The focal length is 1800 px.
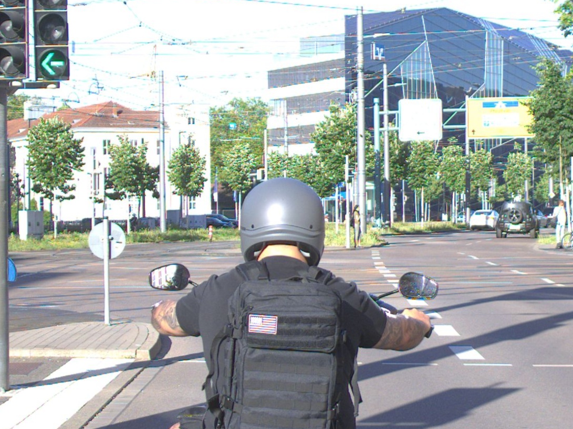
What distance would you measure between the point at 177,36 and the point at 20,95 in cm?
3167

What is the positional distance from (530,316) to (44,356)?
8624 millimetres

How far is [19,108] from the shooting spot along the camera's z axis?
14113mm

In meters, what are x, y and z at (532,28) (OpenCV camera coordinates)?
(5.87, -4.42, 42.89)

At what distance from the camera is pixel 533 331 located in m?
21.0

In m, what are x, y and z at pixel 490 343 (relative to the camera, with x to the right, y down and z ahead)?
(2.22, 1.40, 19.58)

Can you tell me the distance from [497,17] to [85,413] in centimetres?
2586

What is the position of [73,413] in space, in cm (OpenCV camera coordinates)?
(-152, 141, 1285)

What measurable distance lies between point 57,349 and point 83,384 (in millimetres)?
2280

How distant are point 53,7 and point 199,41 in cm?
3041

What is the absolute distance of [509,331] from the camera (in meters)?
21.1

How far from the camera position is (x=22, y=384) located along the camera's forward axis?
46.3ft

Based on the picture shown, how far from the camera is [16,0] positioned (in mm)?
13769

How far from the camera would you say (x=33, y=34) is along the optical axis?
13867 millimetres

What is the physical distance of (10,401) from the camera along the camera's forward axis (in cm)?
1345

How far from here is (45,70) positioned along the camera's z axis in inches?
539

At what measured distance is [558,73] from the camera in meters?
74.5
